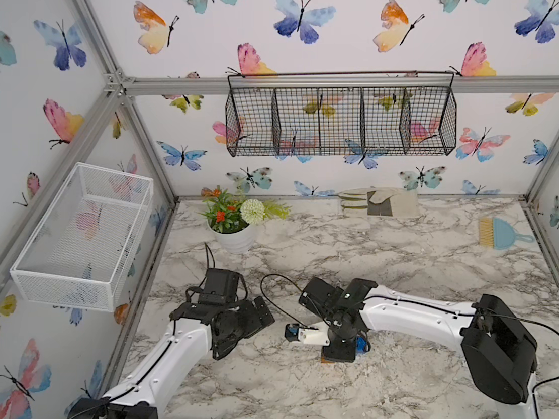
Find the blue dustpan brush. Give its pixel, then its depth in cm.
(496, 233), 113.8 cm
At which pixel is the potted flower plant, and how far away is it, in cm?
(231, 219), 98.0 cm
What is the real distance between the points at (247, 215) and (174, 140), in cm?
35.6
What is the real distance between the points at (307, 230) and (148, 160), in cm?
50.9
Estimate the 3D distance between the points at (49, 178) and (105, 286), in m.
0.270
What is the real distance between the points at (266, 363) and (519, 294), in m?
0.679
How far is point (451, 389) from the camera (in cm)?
85.8
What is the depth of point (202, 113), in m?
1.034
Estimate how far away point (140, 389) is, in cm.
45.8
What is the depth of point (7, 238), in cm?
62.5
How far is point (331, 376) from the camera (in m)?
0.875
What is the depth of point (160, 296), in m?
1.007
